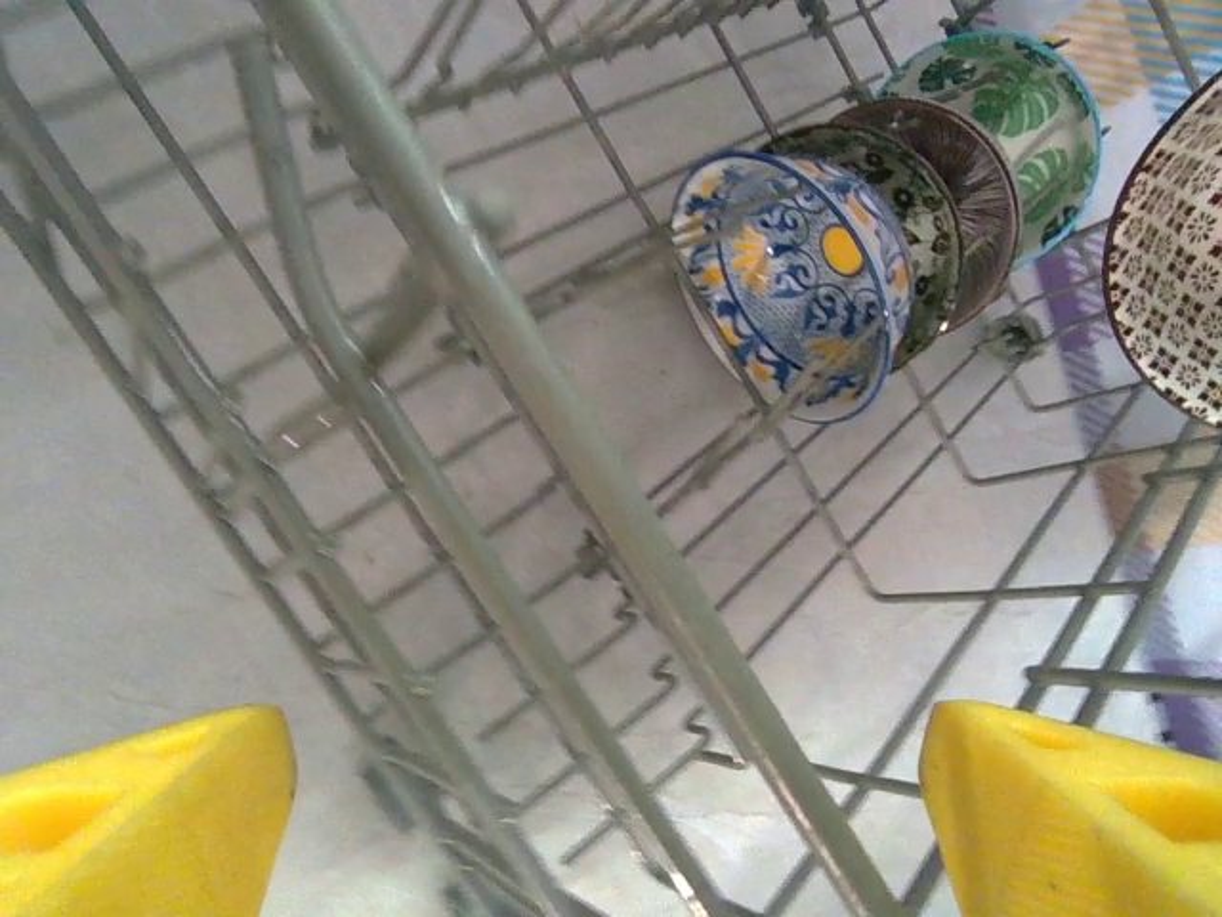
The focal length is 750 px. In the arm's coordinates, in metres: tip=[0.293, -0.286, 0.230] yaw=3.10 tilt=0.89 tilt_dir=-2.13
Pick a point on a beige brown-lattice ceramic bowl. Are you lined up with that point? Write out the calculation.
Beige brown-lattice ceramic bowl: pixel (1165, 234)
Going straight down, the gripper lands at: (299, 705)
Offset right in the picture ≈ 0.198 m
Offset up in the picture ≈ 0.137 m
Picture right, in the arm's axes = (cos(yaw), sin(yaw)) = (cos(3.10), sin(3.10)) = (-0.999, 0.042)
Picture up, in the arm's axes = (-sin(yaw), cos(yaw)) = (-0.042, -0.999)
Move = offset right × picture right + offset up × picture up = 0.198 × (-0.999, 0.042) + 0.137 × (-0.042, -0.999) = (-0.204, -0.129) m
New position = tip + move = (0.293, -0.286) + (-0.204, -0.129) = (0.089, -0.415) m
Length of the move = √((-0.204)² + (-0.129)²) = 0.241 m
Lined up (within 0.02 m)? 0.241 ≥ 0.02, so no
